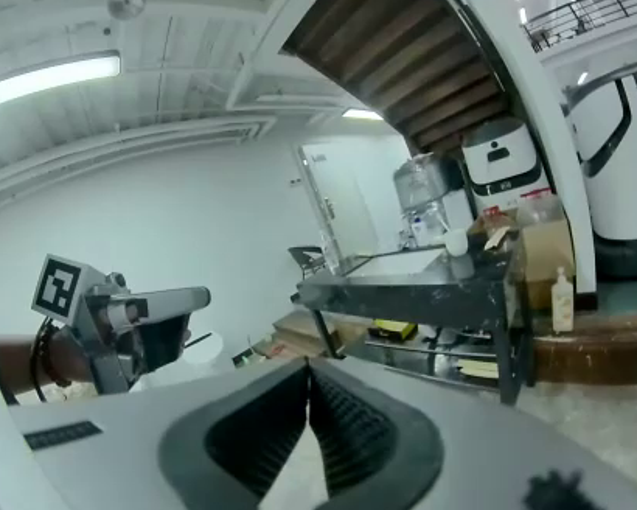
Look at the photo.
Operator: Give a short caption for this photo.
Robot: Gripper view of a cluttered workshop
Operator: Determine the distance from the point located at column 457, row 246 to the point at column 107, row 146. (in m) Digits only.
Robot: 2.86
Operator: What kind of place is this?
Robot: An indoor workshop with white walls
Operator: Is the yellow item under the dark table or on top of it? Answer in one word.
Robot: Under
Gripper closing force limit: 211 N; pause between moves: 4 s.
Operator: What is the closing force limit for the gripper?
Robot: The gripper's closing force limit is 211 N.
